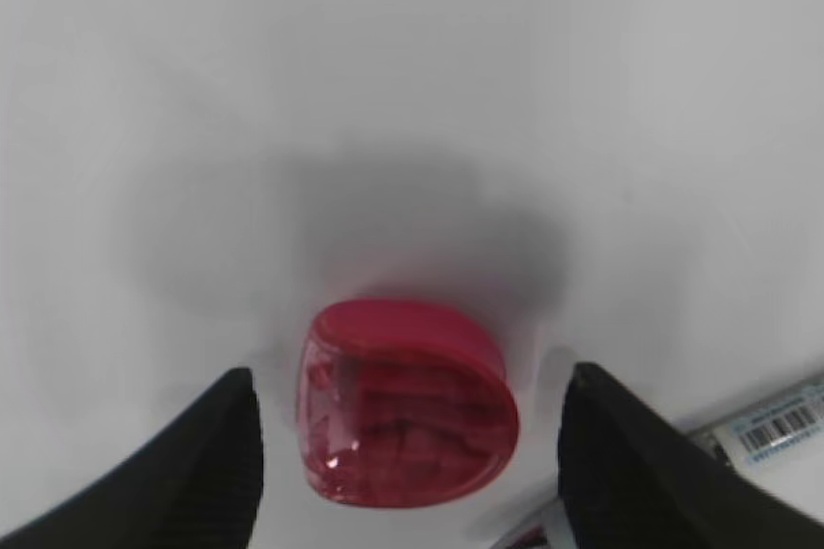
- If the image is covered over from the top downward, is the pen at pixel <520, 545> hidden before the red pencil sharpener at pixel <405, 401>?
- No.
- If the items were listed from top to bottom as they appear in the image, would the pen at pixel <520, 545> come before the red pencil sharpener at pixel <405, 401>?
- No.
